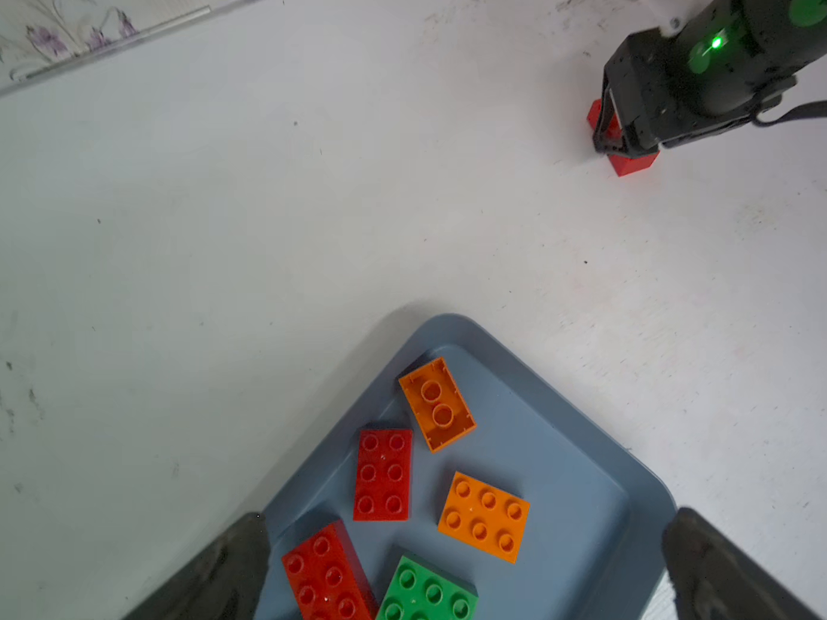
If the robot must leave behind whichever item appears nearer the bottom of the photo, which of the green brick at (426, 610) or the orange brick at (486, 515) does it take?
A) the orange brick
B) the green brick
A
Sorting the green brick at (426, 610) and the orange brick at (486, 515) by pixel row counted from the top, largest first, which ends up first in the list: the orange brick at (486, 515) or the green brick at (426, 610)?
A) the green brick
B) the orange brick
A
